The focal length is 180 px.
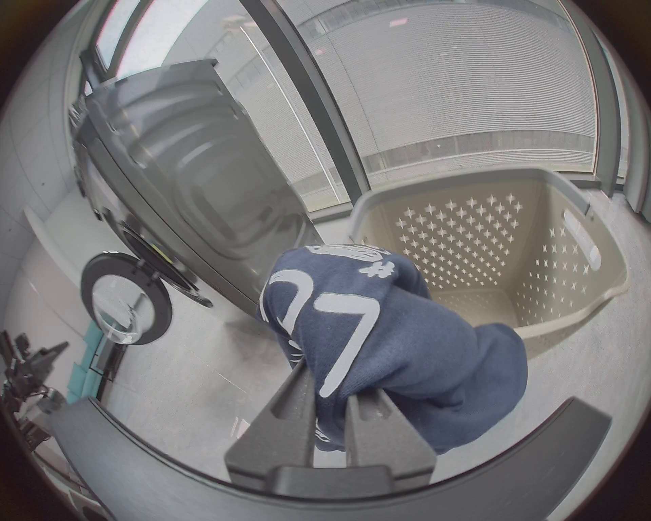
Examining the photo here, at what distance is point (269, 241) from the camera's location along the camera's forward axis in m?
0.445

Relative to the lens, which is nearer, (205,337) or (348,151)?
(348,151)

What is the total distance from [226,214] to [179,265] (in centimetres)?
14.4

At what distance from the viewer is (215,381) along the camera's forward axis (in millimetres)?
589

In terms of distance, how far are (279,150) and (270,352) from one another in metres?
0.931

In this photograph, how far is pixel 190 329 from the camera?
93.1 centimetres

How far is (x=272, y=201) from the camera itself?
0.466 m

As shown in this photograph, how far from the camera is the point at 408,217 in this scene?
318 mm

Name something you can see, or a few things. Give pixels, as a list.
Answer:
- garment (393, 346)

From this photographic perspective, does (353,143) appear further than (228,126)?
Yes

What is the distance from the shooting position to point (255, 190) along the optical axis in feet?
1.356

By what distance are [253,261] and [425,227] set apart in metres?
0.385

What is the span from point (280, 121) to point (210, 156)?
1.754 feet

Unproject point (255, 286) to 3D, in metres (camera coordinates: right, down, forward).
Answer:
(-0.169, 0.063, 0.397)

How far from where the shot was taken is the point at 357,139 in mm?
677

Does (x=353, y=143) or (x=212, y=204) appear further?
(x=353, y=143)

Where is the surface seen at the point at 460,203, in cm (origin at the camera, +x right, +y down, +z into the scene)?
(24.0, -10.0, 26.2)

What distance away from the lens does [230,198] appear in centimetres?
35.0
